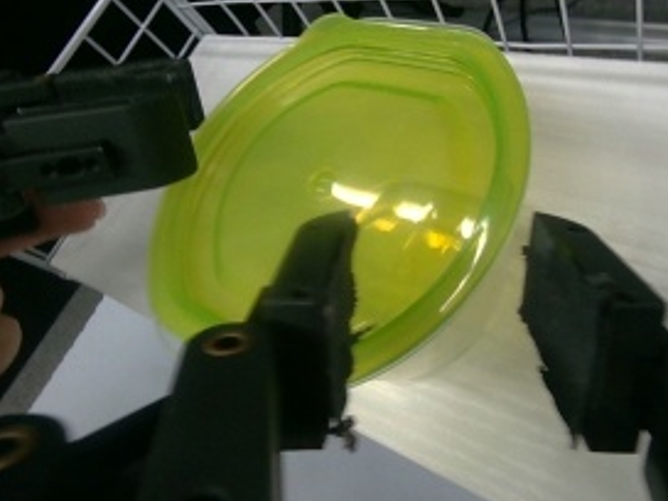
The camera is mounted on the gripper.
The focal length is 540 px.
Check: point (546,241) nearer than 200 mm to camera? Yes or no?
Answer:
Yes.
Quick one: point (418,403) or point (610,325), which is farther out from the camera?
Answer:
point (418,403)
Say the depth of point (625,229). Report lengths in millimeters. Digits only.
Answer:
156
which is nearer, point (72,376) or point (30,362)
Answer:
point (72,376)
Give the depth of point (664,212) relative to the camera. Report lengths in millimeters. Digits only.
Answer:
153
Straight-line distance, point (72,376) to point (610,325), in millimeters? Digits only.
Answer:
565
